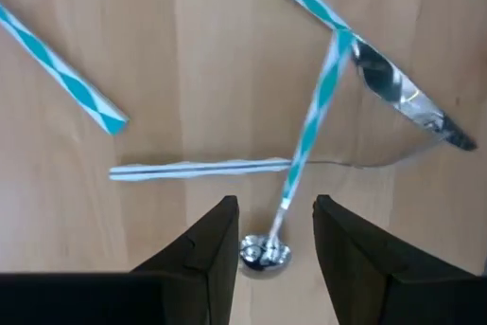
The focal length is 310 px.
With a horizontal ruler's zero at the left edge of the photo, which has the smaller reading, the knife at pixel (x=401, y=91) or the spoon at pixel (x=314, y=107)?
The spoon

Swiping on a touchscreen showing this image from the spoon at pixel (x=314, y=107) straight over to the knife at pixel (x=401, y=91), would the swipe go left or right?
Right

